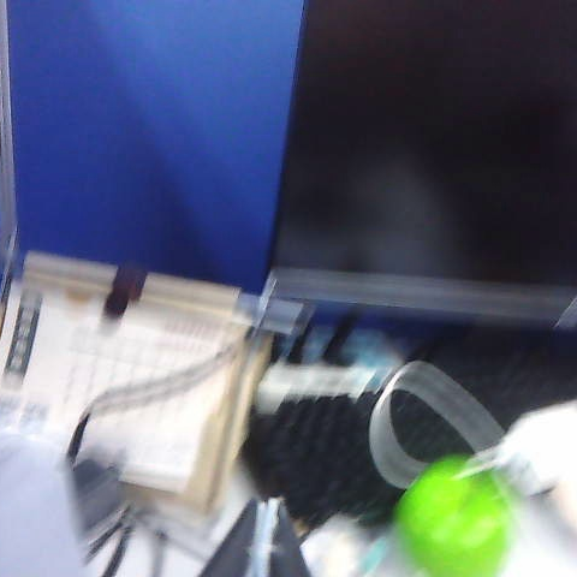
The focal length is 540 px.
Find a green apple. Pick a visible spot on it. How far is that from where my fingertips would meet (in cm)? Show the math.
Where the fingertips would meet: at (265, 508), depth ~ 9.5 cm
Green apple: at (453, 521), depth ~ 36.3 cm
Ahead = object depth - fingertip depth = 36.3 - 9.5 = 26.8 cm
Right of the fingertips ~ 9.8 cm
Down from the fingertips ~ 11.5 cm
Total distance = sqrt(ahead**2 + right**2 + down**2) = sqrt(26.8**2 + 9.8**2 + 11.5**2) = 30.8 cm
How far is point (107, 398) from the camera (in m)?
0.399
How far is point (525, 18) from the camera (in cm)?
40.3
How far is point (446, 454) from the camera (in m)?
0.462
